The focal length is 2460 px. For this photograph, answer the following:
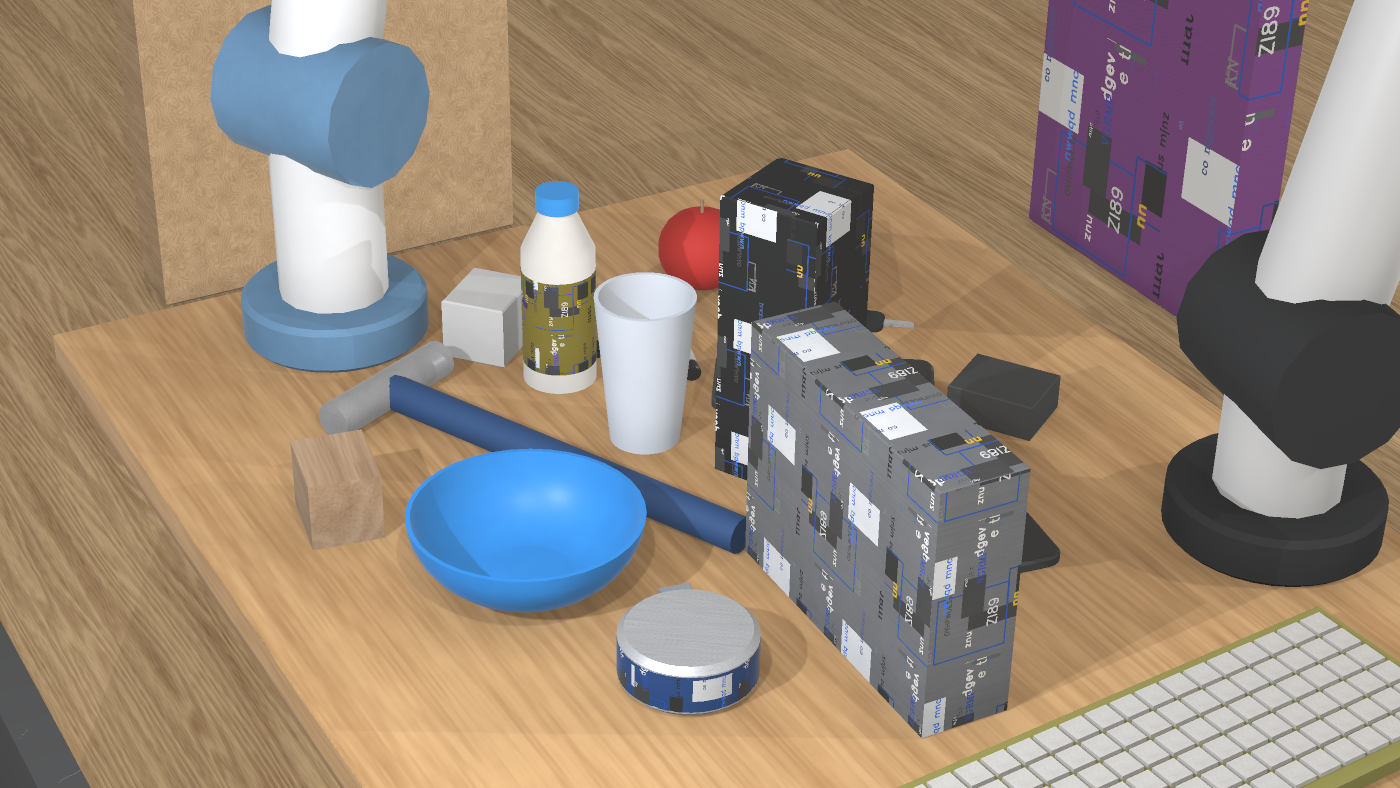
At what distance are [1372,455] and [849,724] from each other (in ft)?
6.474

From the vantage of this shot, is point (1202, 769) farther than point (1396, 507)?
No

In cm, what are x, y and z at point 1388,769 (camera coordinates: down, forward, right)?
(21.1, 138.4, 38.8)

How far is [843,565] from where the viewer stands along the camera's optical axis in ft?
4.760

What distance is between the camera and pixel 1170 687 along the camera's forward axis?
142.9cm

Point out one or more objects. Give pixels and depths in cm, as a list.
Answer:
- block (484,318): 175.4 cm

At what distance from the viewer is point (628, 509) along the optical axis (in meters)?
1.550

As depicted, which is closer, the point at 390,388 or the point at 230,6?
the point at 390,388

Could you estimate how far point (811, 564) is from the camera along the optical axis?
149.0 cm

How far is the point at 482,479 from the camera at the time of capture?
157.9cm

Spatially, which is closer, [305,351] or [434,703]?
[434,703]

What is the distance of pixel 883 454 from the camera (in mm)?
1374

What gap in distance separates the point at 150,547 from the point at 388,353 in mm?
1331

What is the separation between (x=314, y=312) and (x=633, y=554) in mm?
383

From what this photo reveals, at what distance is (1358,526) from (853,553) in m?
0.343

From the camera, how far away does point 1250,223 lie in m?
3.394

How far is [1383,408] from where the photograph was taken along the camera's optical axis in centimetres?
150.5

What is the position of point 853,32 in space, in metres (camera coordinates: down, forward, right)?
(-0.654, 4.447, 0.278)
